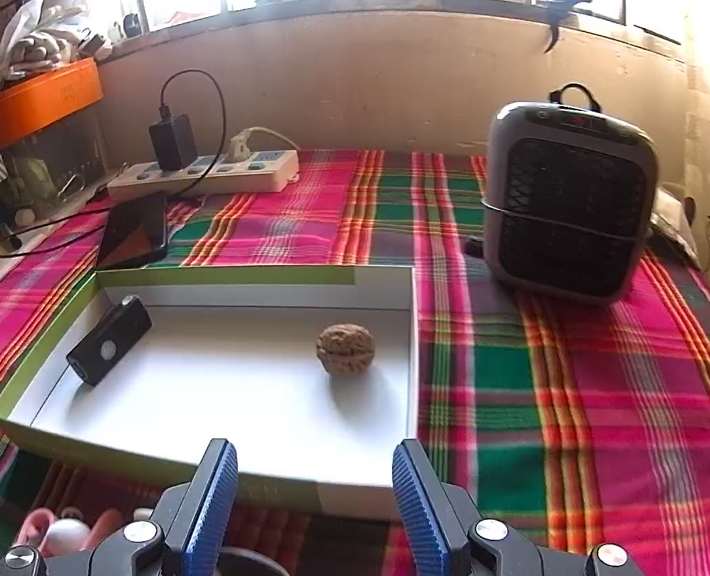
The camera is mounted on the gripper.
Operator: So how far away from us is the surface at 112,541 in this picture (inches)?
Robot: approx. 2.4 in
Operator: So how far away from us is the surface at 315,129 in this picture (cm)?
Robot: approx. 58.0 cm
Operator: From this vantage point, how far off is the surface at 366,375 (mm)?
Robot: approx. 235 mm
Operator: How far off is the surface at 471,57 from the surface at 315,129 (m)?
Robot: approx. 0.245 m
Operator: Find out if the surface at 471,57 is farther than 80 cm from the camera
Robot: no
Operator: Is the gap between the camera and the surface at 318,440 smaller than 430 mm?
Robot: yes
